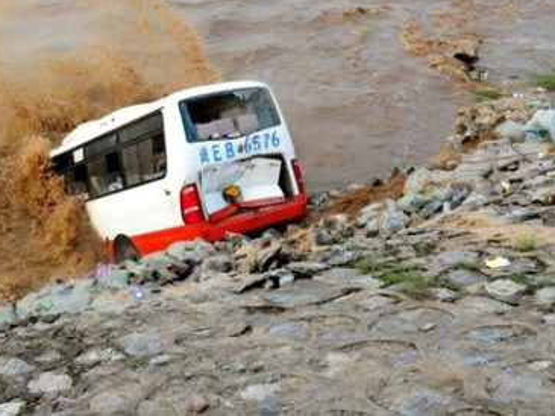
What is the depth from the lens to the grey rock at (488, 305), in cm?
548.8
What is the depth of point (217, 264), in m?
7.809
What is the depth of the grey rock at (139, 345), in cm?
587.9
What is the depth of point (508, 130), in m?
10.797
